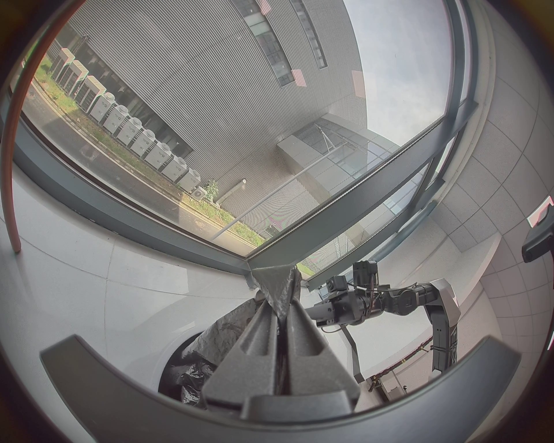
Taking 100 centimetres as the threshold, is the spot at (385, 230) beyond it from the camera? yes
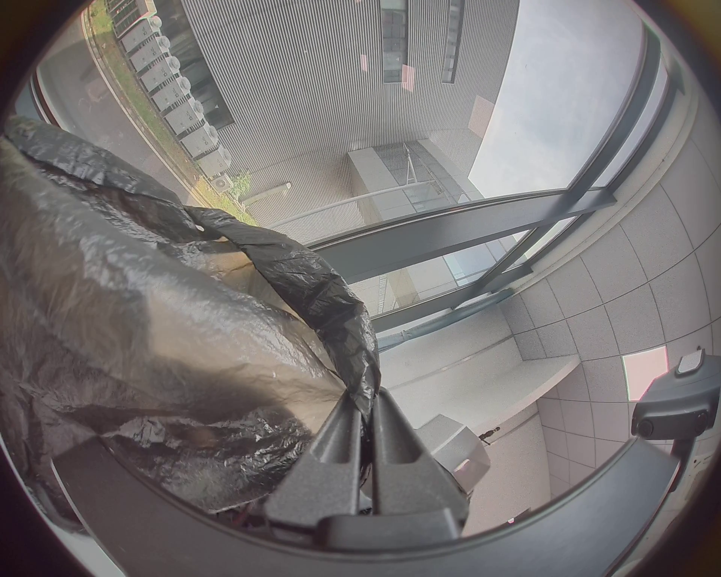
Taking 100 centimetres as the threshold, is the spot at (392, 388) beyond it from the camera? yes
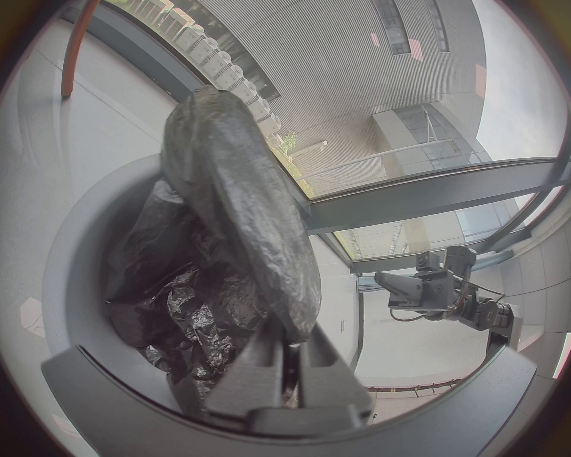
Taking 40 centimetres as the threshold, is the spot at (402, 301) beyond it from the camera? no
